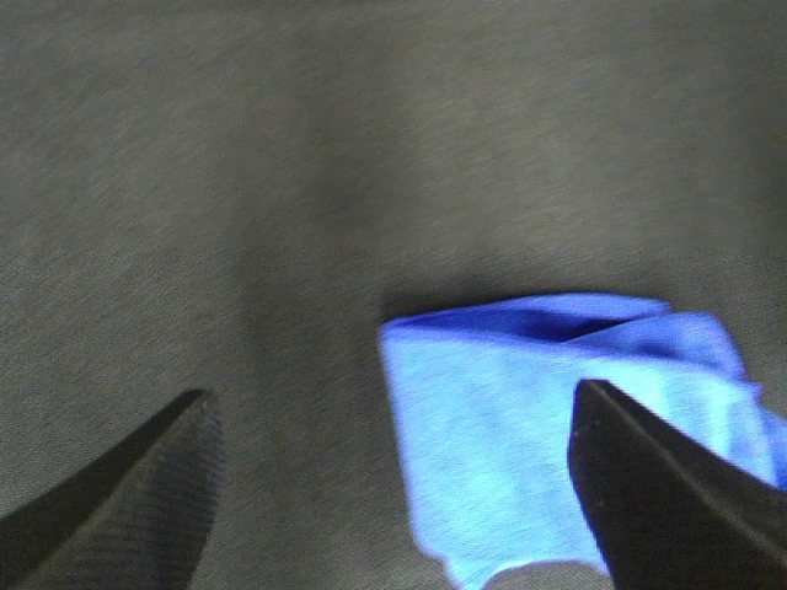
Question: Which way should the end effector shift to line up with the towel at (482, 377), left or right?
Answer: Right

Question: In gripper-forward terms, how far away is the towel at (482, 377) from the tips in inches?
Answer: 6.4 inches

